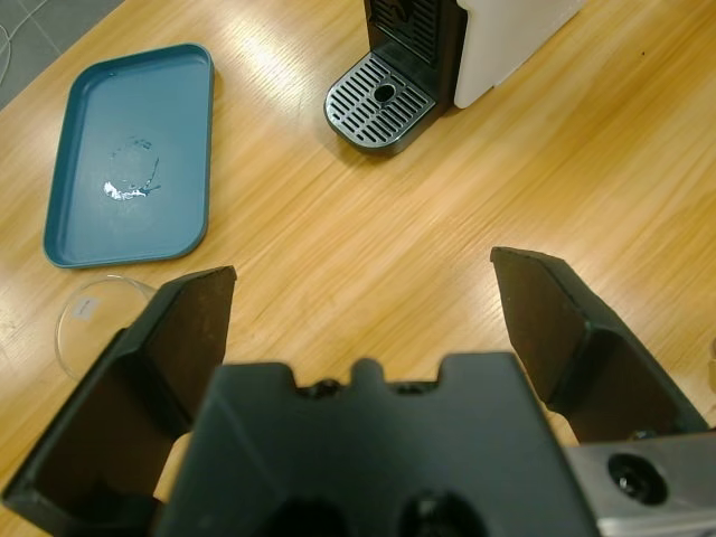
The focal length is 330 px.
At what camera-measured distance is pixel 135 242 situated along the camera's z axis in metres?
0.319

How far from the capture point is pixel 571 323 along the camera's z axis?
0.078 m

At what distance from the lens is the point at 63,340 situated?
12.12 inches

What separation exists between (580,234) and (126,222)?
1.360ft

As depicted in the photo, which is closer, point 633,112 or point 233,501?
point 233,501

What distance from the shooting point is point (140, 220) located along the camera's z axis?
32.4 centimetres

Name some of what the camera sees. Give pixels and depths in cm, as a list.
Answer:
- tumbler (96, 318): 30.8 cm

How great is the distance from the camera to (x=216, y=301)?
0.346ft

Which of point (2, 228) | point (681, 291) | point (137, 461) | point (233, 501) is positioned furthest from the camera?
point (2, 228)

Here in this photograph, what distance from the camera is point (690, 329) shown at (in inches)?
9.77

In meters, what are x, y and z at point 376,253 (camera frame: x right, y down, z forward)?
(0.010, -0.032, 0.290)

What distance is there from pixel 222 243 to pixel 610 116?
0.367 m

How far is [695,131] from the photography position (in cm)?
27.8

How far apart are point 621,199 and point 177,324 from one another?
0.333 m

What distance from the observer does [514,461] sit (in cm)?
4.3

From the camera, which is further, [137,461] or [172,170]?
[172,170]

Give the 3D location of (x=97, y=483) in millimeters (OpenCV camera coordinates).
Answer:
(-50, 36, 61)

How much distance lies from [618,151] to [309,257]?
28.2 cm
